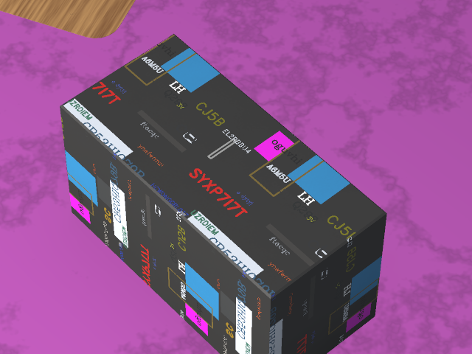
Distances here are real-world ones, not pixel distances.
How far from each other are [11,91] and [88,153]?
11.0 cm

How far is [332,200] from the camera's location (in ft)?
2.205

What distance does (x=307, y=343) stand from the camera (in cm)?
69.2

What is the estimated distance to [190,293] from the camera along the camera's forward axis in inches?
27.63

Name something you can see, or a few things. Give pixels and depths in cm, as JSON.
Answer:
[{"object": "box", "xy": [221, 207], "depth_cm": 67.0}]

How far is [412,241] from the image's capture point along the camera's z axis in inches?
29.49

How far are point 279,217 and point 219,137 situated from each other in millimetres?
46

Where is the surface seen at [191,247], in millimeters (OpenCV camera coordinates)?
(-17, 27, 676)

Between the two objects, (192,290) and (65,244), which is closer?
(192,290)

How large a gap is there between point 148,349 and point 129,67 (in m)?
0.115

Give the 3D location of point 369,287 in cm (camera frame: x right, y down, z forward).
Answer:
(5.3, 4.4, 70.2)

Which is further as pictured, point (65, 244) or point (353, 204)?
point (65, 244)

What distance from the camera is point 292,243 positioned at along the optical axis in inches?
25.96

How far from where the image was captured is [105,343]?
71.6cm

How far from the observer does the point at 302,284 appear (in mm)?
656

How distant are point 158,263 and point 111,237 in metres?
0.034

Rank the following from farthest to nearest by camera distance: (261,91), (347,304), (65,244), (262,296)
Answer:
1. (261,91)
2. (65,244)
3. (347,304)
4. (262,296)

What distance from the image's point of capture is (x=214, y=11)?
32.81 inches
